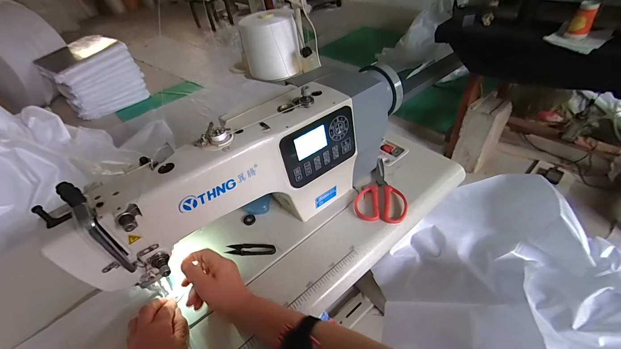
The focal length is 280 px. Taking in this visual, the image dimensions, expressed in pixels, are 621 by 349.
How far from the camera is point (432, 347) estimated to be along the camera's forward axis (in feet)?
1.948

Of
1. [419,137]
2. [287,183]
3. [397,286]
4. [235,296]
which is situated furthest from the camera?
[419,137]

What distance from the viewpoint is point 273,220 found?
58.3 cm

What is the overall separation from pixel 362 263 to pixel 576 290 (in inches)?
18.14

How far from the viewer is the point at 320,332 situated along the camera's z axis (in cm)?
36.1

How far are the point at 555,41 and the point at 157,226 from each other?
149.3cm

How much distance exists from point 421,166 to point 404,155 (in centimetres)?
5.4

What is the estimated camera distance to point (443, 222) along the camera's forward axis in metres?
0.787

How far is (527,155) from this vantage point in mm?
1681

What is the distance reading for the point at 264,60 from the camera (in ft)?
2.673

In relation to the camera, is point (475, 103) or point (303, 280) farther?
point (475, 103)

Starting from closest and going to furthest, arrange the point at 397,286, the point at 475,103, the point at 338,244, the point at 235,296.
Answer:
the point at 235,296, the point at 338,244, the point at 397,286, the point at 475,103

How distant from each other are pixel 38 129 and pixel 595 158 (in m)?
2.659

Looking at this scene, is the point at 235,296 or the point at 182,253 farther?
the point at 182,253

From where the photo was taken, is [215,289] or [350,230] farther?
[350,230]

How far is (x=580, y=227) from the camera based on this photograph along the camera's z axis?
1.930 ft

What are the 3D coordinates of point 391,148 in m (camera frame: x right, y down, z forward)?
(0.209, -0.068, 0.725)

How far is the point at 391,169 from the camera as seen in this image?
67.5 centimetres

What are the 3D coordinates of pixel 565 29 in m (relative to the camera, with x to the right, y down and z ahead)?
(0.989, -0.564, 1.084)

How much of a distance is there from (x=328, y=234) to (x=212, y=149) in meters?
0.276

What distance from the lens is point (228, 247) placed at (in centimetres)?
54.9

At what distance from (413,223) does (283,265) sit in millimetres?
278

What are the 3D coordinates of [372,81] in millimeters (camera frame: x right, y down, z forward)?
(121, -180, 542)
